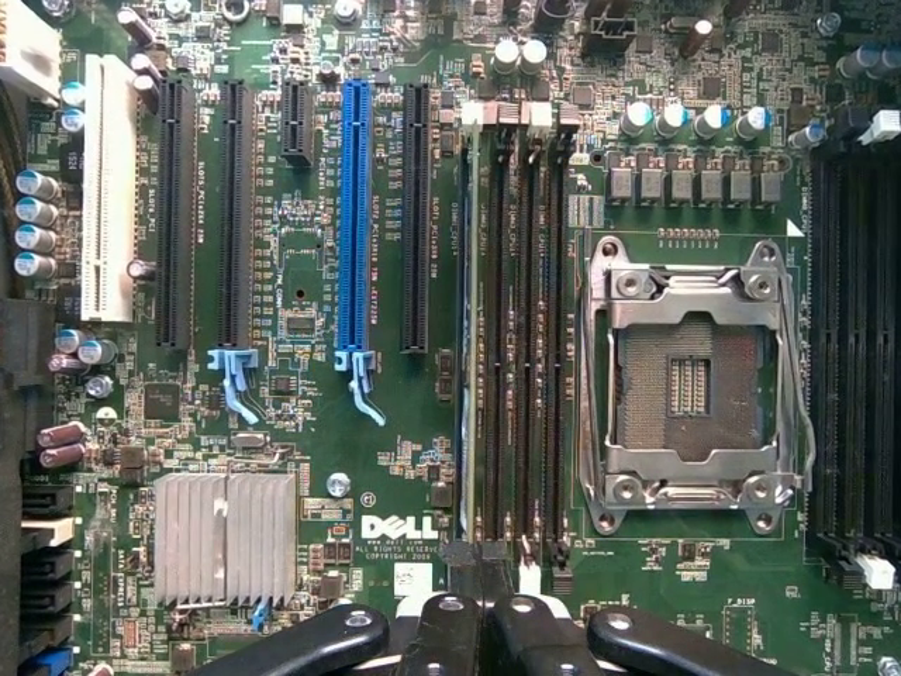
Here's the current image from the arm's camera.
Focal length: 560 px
Prompt: To push the CPU socket away from the blue connector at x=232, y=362, which side of the CPU socket does my hand go on, left or right, from the camera's view?
Options: right | left
Response: left

Prompt: If the image were flipped vertically, which would be further left, the blue connector or the CPU socket?
Options: the CPU socket | the blue connector
Response: the blue connector

